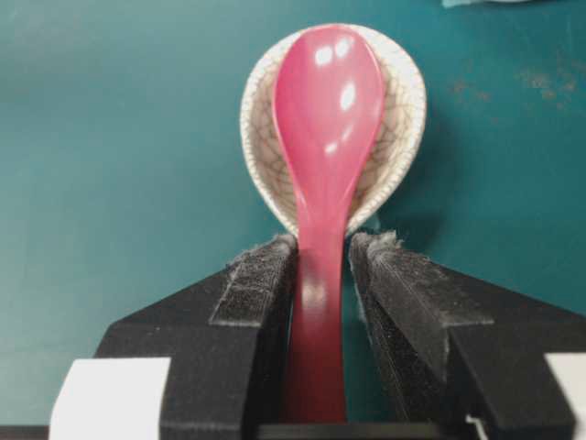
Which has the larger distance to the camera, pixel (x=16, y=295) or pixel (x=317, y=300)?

pixel (x=16, y=295)

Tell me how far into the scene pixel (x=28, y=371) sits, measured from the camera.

approximately 0.183 m

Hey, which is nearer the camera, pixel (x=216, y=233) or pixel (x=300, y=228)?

pixel (x=300, y=228)

